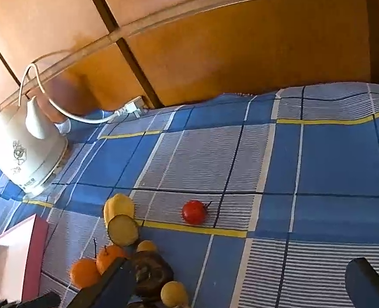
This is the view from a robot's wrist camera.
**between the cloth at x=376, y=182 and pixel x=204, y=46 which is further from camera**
Pixel x=204, y=46 is deeper.

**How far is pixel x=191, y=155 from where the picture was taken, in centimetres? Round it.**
Maybe 36 centimetres.

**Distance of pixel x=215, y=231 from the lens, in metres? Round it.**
Estimated at 0.26 metres.

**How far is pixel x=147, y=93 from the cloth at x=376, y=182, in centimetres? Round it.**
About 41 centimetres, straight-line.

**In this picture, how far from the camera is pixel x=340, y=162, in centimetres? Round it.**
Its depth is about 25 centimetres.

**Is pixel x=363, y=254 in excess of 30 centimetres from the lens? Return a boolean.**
False

